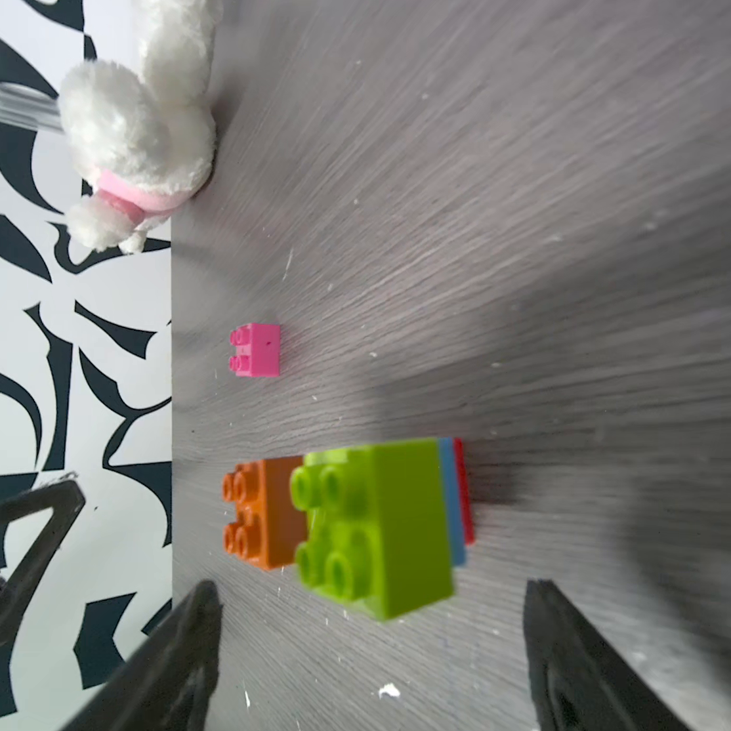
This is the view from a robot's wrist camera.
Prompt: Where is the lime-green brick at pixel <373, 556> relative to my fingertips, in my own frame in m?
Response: Left by 0.004 m, up by 0.010 m, forward by 0.003 m

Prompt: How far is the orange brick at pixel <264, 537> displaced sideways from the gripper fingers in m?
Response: Left by 0.039 m

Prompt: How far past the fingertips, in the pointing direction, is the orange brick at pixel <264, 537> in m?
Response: About 0.035 m

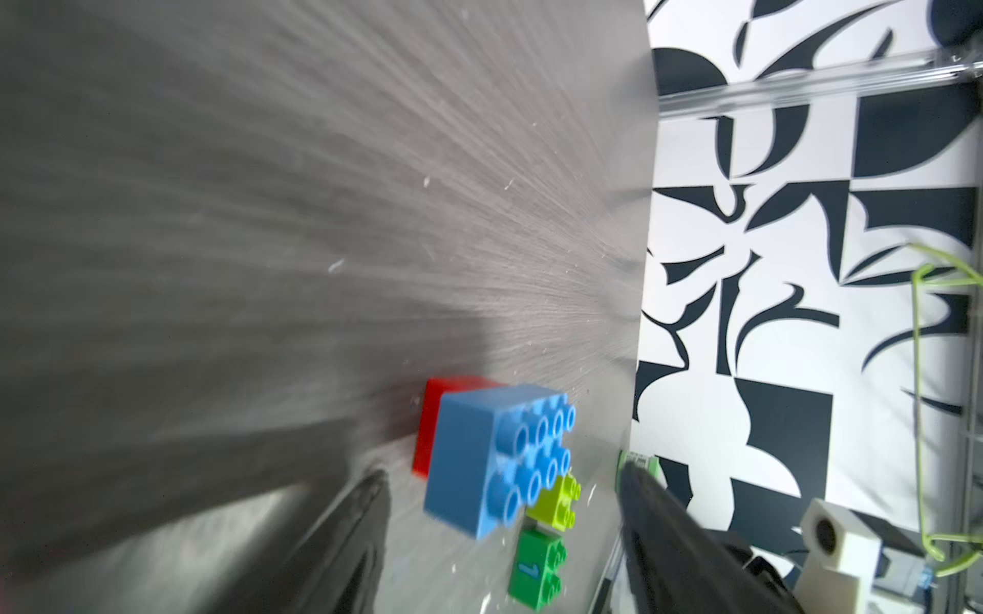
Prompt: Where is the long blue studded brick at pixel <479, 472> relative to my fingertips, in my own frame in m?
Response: Left by 0.006 m, up by 0.009 m, back by 0.002 m

